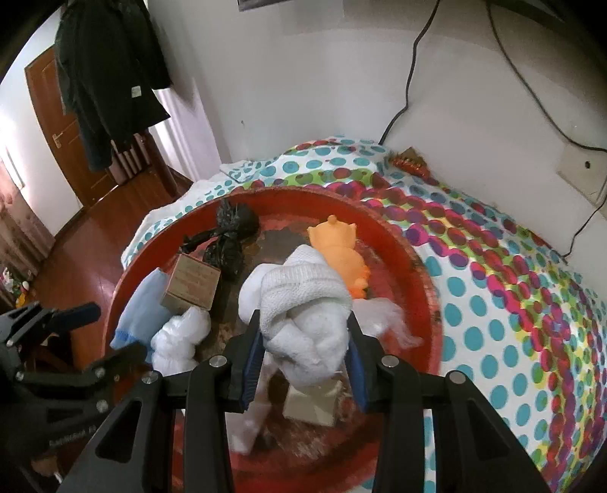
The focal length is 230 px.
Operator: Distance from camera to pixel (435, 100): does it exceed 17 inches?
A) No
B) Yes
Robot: A
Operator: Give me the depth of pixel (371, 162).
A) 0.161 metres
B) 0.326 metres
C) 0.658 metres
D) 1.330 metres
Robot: B
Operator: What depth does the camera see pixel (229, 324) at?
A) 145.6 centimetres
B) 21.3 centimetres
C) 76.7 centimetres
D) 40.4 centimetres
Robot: B
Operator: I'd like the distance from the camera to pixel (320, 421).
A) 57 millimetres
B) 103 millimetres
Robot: B
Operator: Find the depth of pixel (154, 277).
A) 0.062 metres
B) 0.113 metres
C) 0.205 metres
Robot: C
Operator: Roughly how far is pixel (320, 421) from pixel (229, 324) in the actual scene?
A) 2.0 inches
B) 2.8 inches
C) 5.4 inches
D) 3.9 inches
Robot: C
